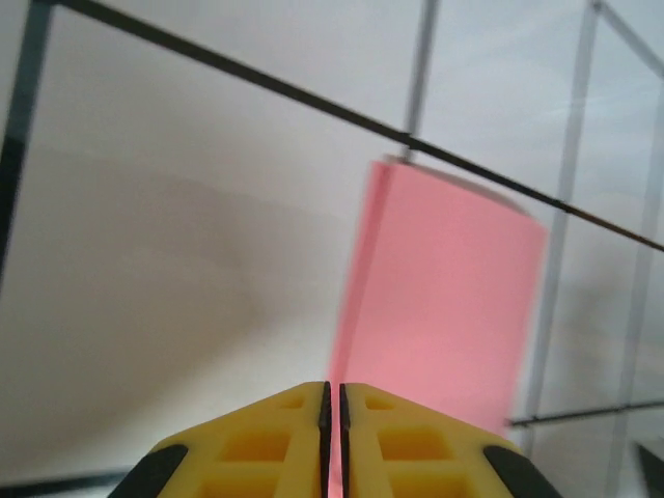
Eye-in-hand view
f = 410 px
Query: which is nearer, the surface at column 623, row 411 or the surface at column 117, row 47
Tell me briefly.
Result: It's the surface at column 117, row 47.
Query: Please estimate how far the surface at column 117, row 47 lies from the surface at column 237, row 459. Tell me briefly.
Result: Roughly 86 millimeters.
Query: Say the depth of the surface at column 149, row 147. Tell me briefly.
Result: 91 millimeters or so.
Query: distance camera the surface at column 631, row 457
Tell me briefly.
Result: The camera is 249 millimeters from the surface at column 631, row 457.
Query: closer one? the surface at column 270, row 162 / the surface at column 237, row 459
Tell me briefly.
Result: It's the surface at column 237, row 459.
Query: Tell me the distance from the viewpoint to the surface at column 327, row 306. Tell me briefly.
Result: Its depth is about 120 millimeters.
